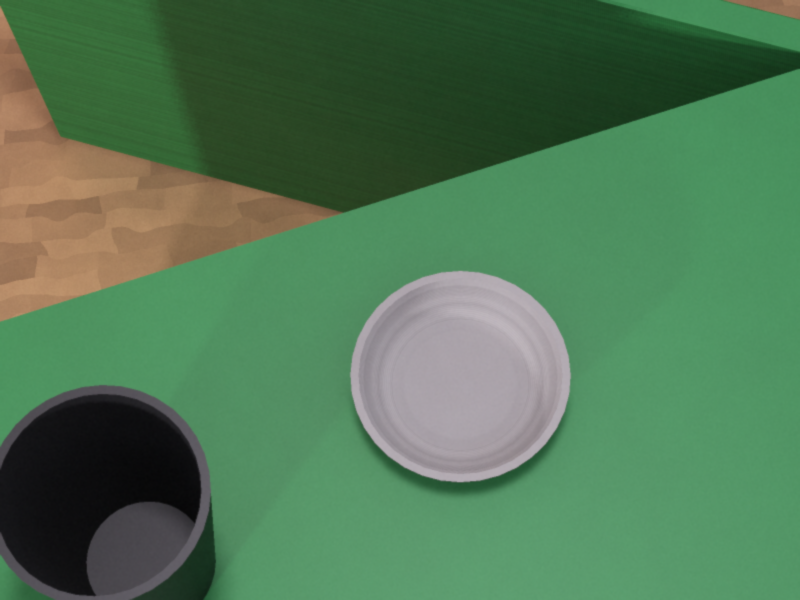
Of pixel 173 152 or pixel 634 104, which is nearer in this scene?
pixel 634 104

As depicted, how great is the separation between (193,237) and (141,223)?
0.103ft

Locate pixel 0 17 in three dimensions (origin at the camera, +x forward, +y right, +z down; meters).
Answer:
(1.194, -0.236, -0.167)

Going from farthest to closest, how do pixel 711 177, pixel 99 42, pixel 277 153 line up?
pixel 277 153 → pixel 99 42 → pixel 711 177

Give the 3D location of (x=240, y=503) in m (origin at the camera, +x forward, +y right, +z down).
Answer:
(0.757, -0.060, 0.076)

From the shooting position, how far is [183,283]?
0.785m

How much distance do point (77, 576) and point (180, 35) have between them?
339 mm

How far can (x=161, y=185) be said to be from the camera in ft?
3.794

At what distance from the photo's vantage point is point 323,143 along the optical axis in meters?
1.055

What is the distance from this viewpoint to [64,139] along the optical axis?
3.830ft

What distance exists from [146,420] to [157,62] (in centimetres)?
38.5

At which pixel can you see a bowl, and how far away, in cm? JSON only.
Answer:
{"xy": [460, 376], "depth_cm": 76.6}

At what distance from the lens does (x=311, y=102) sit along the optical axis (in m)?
1.008

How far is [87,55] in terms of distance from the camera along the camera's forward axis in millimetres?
1037

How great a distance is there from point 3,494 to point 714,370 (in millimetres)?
276

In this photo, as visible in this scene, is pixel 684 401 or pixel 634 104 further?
pixel 634 104

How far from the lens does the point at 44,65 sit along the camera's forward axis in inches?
42.03

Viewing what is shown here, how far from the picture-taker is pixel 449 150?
101.4cm
